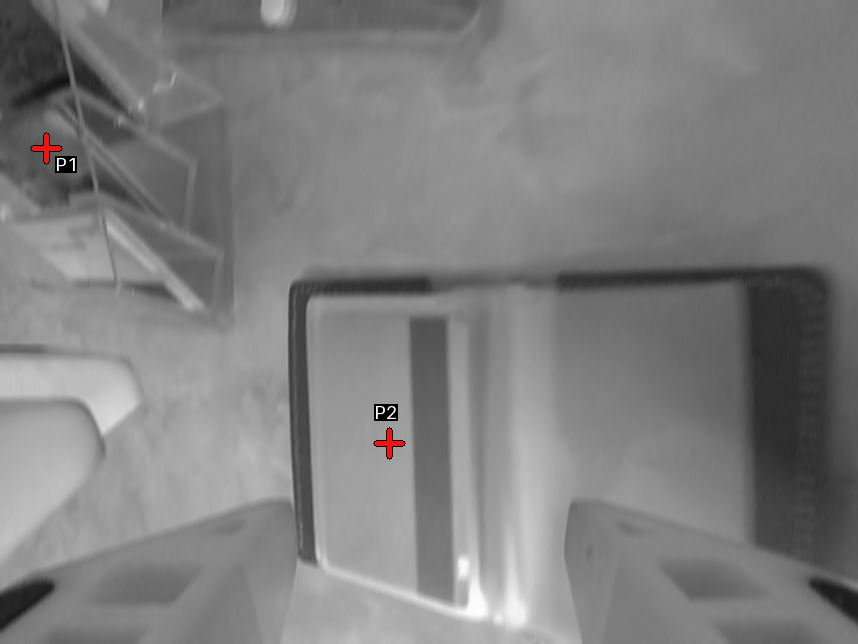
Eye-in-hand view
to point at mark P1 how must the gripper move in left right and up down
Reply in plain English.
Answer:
Needs 5.7 in to the left and 1.9 in up to point at mark P1.
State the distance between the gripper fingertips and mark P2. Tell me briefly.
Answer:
Close to 2.9 in.
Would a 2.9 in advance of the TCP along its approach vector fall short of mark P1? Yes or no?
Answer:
Yes.
